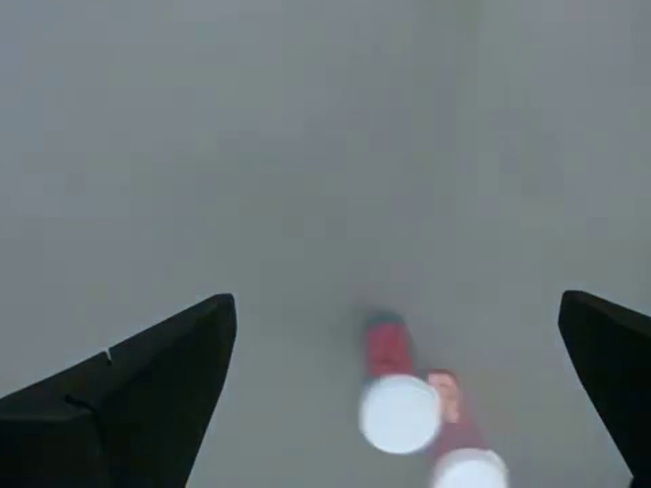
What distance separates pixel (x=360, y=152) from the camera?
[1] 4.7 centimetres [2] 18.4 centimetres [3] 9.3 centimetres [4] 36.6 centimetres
[2]
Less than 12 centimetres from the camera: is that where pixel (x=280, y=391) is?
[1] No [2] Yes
[1]
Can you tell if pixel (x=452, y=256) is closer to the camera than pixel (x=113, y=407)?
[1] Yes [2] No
[2]
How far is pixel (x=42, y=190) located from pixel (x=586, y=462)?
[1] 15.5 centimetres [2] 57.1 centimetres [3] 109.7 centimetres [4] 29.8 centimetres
[4]
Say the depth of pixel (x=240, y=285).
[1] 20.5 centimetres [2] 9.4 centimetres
[1]
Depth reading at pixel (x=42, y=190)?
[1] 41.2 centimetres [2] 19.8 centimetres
[2]
